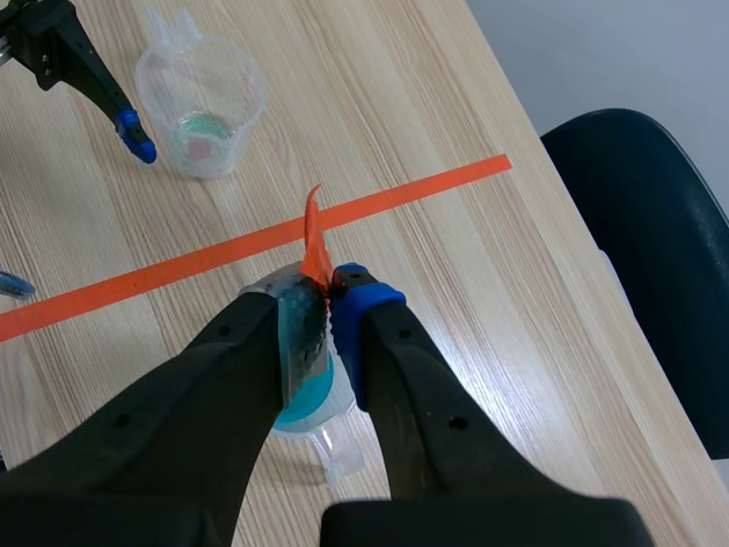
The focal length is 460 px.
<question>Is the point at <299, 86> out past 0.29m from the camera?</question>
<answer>Yes</answer>
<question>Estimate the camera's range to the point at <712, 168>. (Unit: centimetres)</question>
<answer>108.0</answer>
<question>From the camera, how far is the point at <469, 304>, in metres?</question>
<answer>0.466</answer>
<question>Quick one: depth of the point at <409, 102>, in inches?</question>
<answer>20.1</answer>
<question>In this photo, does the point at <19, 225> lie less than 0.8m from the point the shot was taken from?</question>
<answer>Yes</answer>
